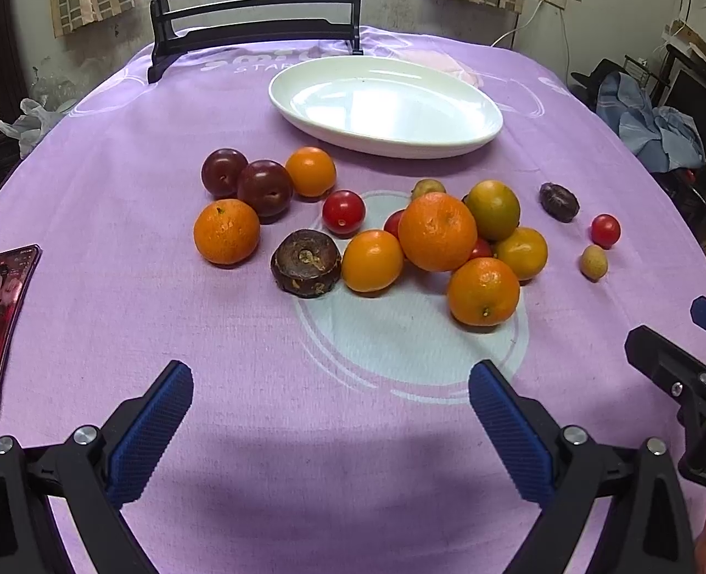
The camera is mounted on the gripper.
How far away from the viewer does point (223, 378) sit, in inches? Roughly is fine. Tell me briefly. The camera is 7 in from point (223, 378).
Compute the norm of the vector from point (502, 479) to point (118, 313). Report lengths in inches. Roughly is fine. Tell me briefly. It's about 10 in.
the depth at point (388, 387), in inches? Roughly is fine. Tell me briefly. The camera is 7 in from point (388, 387).
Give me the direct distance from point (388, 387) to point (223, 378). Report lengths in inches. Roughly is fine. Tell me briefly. My estimate is 3 in.
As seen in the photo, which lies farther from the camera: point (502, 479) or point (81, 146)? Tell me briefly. Point (81, 146), I'd say.
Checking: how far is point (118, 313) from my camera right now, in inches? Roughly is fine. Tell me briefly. It's about 7 in away.
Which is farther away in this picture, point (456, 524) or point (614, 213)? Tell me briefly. Point (614, 213).
